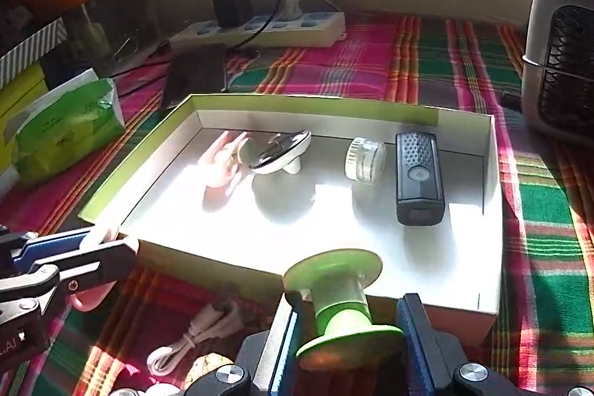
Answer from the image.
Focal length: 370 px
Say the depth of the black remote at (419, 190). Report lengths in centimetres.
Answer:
20 centimetres
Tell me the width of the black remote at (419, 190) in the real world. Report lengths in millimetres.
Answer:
26 millimetres
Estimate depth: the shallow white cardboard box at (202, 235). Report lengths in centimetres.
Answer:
22 centimetres
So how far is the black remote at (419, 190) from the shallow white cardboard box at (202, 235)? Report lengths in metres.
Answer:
0.13 metres
